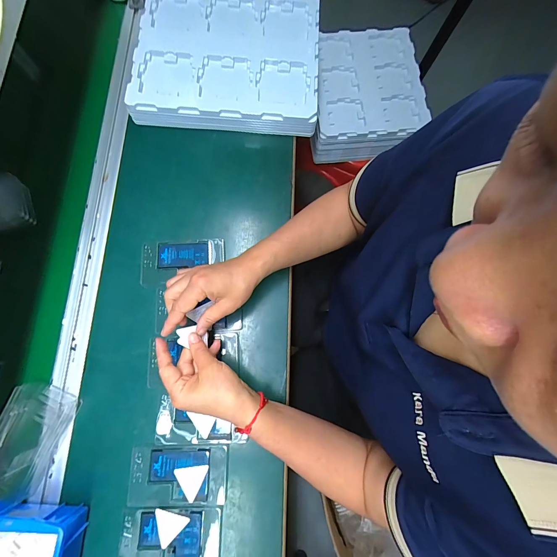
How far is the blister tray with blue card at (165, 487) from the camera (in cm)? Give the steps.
Endpoints: (129, 476), (227, 474)
Actual size ≈ 13.2 cm
Apparent size = √((227 - 129)² + (476 - 474)²) = 98 px
Focal length ≈ 290 px
Distance from the camera = focal length · actual size / apparent size = 290 · 13.2 / 98 = 39.1 cm
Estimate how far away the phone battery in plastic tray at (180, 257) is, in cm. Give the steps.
Endpoints: (140, 265), (224, 259)
Actual size ≈ 13.2 cm
Apparent size = √((224 - 140)² + (265 - 259)²) = 84 px
Distance from the camera = focal length · actual size / apparent size = 290 · 13.2 / 84 = 45.6 cm
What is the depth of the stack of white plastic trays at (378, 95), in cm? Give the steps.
Endpoints: (370, 29), (369, 159)
Actual size ≈ 35.1 cm
Apparent size = √((370 - 369)² + (159 - 29)²) = 130 px
Distance from the camera = focal length · actual size / apparent size = 290 · 35.1 / 130 = 78.3 cm
